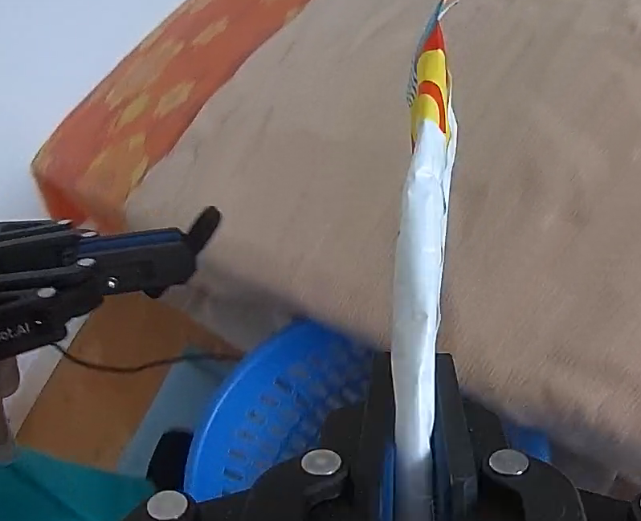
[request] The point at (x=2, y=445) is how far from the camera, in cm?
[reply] About 20.0 centimetres.
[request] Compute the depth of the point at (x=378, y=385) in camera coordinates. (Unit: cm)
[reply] 10.7 centimetres from the camera.
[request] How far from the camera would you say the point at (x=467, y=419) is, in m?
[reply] Roughly 0.092 metres.
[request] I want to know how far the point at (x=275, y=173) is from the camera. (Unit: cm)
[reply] The camera is 38.8 centimetres from the point at (x=275, y=173).
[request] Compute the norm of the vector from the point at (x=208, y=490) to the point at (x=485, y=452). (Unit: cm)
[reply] It comes to 32.1 centimetres.
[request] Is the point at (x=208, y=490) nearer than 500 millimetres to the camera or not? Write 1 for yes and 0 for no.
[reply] 1
